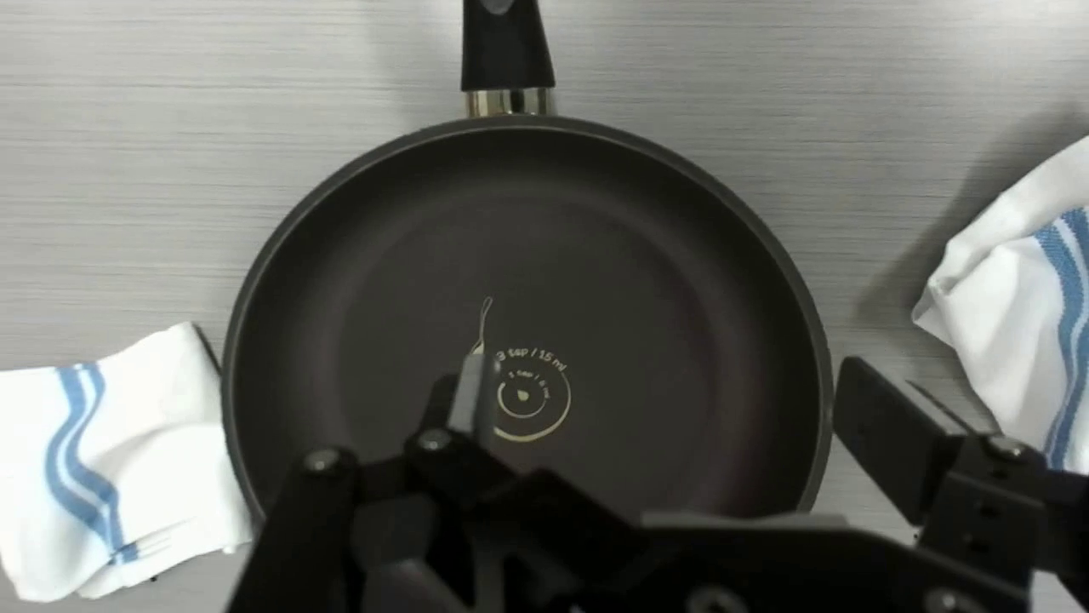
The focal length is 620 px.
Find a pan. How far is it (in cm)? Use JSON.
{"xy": [523, 239], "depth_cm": 35.6}
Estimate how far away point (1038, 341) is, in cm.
36.1
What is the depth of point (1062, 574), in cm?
11.6
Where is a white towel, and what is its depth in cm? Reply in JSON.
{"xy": [122, 503], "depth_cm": 38.2}
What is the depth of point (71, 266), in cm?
37.6
